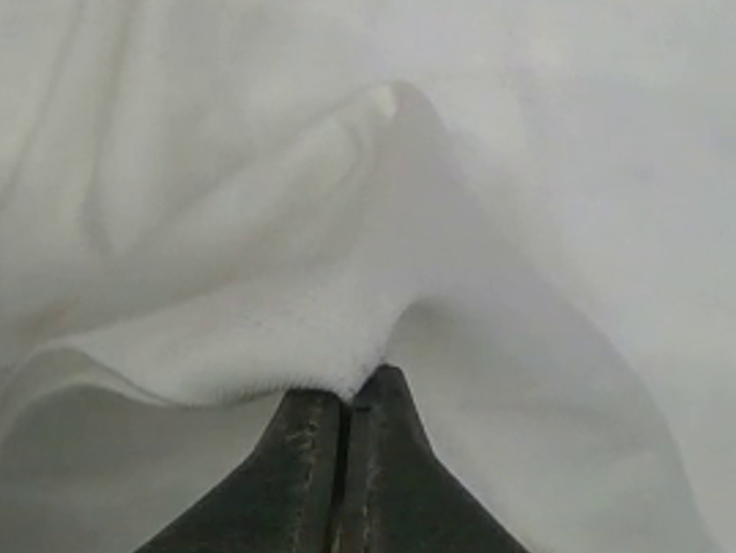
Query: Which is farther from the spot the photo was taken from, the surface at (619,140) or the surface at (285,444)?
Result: surface at (619,140)
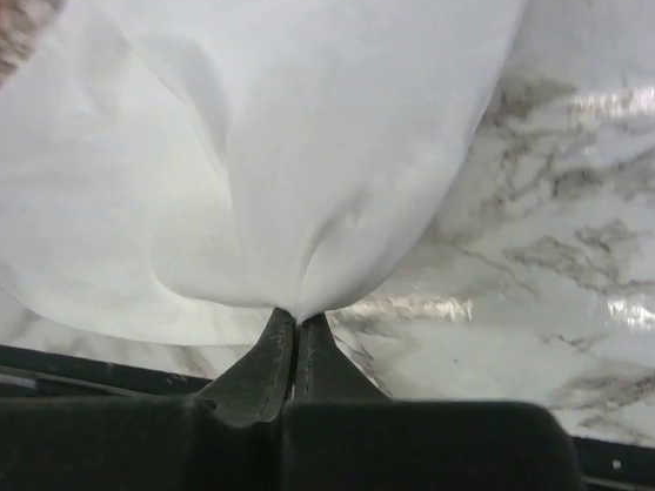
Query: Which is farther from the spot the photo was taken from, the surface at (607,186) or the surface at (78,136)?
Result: surface at (78,136)
